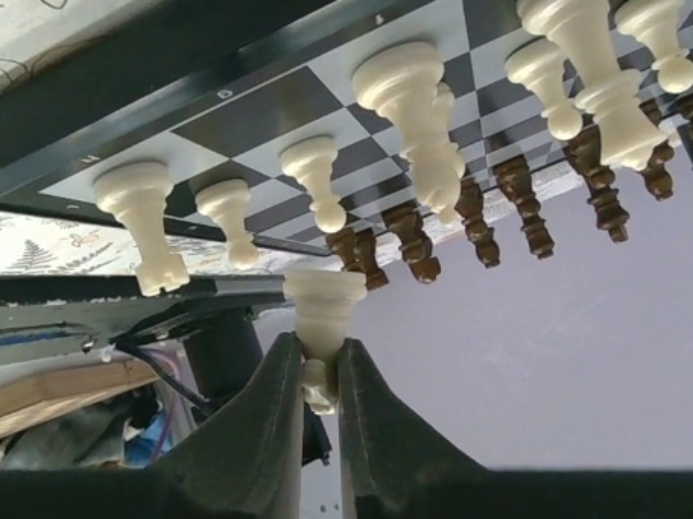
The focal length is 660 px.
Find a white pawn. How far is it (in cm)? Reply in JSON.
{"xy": [224, 199], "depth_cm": 17.9}
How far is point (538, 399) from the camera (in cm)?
78.3
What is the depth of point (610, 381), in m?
0.76
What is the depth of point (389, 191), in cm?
28.1
